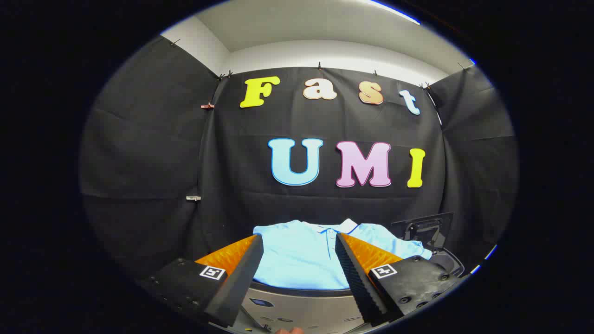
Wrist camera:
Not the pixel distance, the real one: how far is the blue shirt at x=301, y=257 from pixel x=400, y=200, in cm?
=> approx 88.2 centimetres
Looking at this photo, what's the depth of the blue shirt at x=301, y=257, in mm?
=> Close to 246 millimetres.
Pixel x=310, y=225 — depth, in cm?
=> It's roughly 41.9 centimetres from the lens.
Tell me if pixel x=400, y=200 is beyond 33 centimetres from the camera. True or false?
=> True
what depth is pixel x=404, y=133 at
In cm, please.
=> About 85.3 centimetres.
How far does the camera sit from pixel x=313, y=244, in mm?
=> It's roughly 303 millimetres from the lens.
